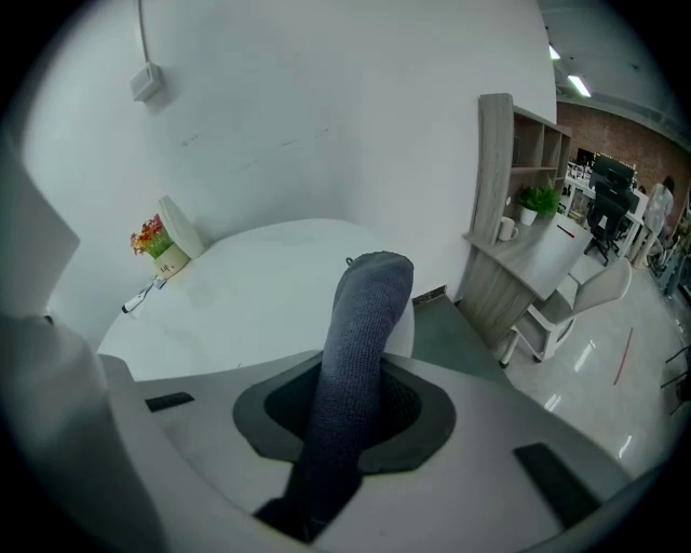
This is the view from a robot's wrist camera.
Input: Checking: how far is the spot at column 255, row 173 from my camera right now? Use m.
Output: 0.381 m or so.
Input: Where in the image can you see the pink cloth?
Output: I can't tell, because I don't see any pink cloth.
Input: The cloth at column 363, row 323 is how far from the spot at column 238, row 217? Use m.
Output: roughly 0.537 m
